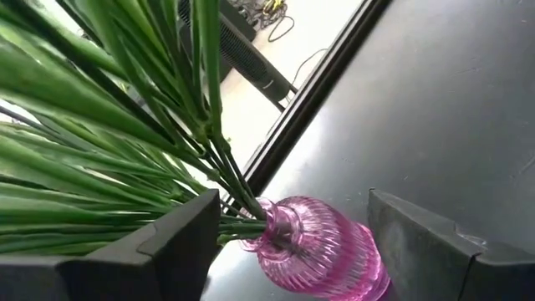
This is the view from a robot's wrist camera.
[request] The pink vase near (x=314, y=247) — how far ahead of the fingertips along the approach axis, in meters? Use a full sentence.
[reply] To be level with the pink vase near (x=314, y=247), the gripper must still advance 0.019 m.
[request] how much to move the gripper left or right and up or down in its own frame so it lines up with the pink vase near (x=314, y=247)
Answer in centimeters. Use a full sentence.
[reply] The gripper should go 1.3 cm to the right and 3.9 cm down.
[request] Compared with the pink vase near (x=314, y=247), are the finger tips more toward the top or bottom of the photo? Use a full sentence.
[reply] The finger tips are nearer the top of the photo than the pink vase near (x=314, y=247).
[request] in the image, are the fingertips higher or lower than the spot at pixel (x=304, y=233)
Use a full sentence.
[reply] The fingertips are higher in the image.
